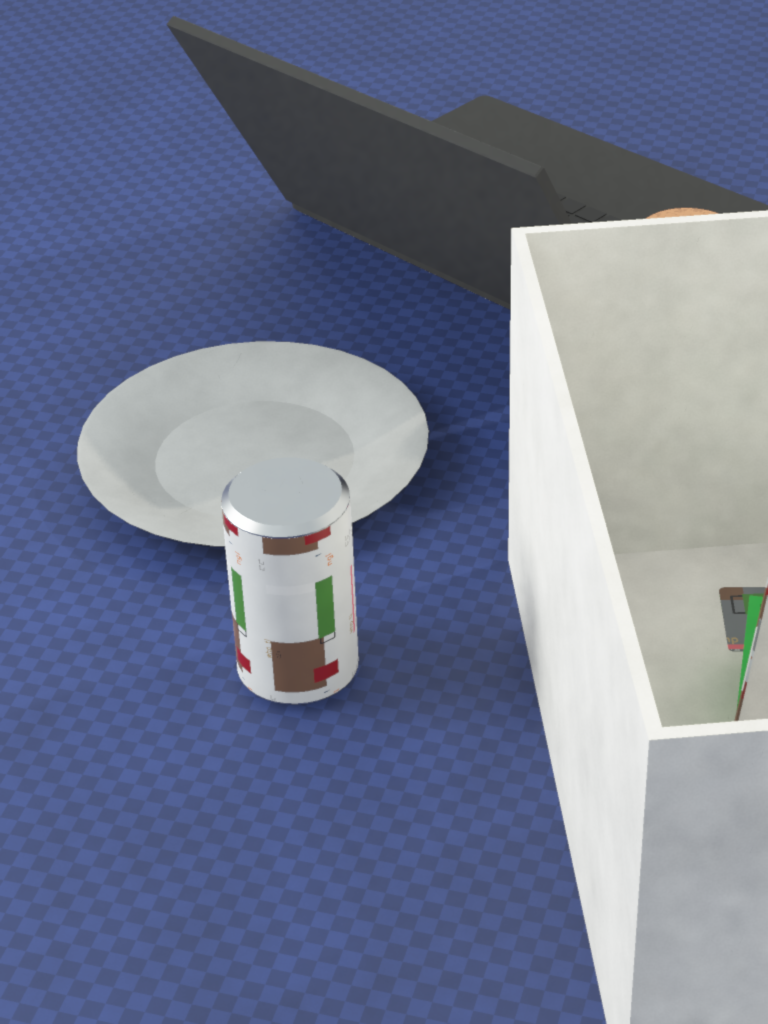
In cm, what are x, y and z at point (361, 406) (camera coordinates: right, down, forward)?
(-1.4, -6.7, 130.7)

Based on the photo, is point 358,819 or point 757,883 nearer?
point 757,883

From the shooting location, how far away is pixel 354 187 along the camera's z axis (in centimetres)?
140.5

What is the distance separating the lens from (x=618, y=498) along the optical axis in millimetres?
1168

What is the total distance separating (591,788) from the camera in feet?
3.03

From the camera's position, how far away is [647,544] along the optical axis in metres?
1.19

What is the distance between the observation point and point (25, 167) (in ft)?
5.24

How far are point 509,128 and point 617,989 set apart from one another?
868 mm

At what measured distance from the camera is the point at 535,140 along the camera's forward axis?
1580mm

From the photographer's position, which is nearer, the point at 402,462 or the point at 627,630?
the point at 627,630

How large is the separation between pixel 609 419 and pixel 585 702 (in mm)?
254

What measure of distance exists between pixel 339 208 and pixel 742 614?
478mm

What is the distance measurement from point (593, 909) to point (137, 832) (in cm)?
23.7

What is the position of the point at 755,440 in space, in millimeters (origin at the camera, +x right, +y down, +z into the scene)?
(208, -40, 1152)

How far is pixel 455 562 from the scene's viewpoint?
3.925 ft

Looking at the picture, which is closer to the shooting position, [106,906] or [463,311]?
[106,906]

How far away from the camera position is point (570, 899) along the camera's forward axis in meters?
0.99
